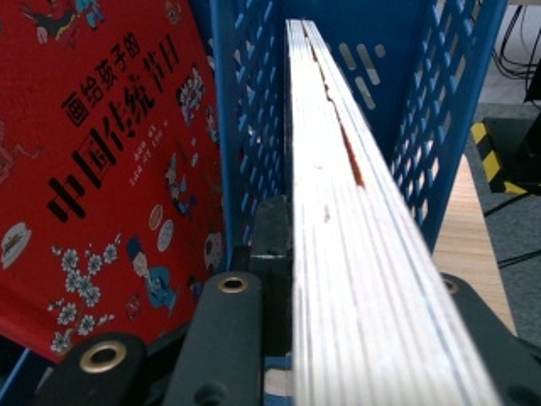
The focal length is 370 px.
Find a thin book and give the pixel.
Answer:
(349,254)

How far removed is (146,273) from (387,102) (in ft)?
0.603

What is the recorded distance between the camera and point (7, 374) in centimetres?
20.7

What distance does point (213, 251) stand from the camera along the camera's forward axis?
229 millimetres

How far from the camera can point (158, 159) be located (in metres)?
0.171

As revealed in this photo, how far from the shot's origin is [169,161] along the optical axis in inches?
7.14

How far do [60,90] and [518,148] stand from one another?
54.26 inches

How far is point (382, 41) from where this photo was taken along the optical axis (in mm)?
213

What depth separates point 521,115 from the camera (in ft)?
4.322

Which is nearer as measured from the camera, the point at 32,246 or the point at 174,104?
the point at 32,246

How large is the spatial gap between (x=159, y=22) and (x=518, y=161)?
127.3cm

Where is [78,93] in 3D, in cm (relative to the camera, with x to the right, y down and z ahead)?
(-6.5, -3.7, 12.5)

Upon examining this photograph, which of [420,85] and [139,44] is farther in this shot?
[420,85]

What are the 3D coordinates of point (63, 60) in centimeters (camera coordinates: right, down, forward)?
(-6.6, -4.6, 11.9)

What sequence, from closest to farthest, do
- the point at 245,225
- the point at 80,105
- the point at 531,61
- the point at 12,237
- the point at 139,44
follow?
the point at 12,237, the point at 80,105, the point at 139,44, the point at 245,225, the point at 531,61

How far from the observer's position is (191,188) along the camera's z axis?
0.203 meters

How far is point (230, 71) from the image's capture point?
132mm

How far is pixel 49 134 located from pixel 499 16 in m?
0.136
